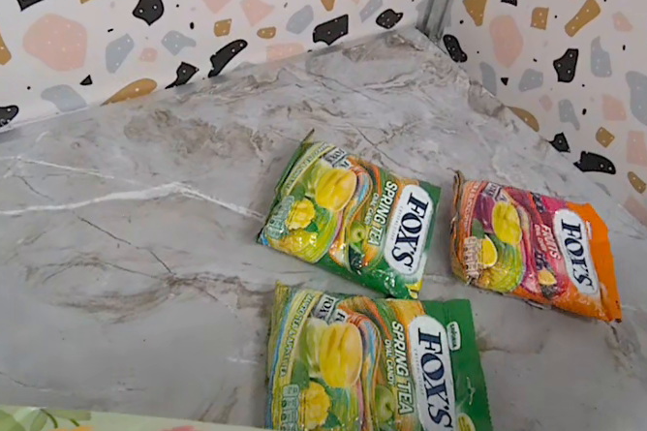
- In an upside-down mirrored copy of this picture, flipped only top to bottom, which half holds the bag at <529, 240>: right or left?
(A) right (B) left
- A
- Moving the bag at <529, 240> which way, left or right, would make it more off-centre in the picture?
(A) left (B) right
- B
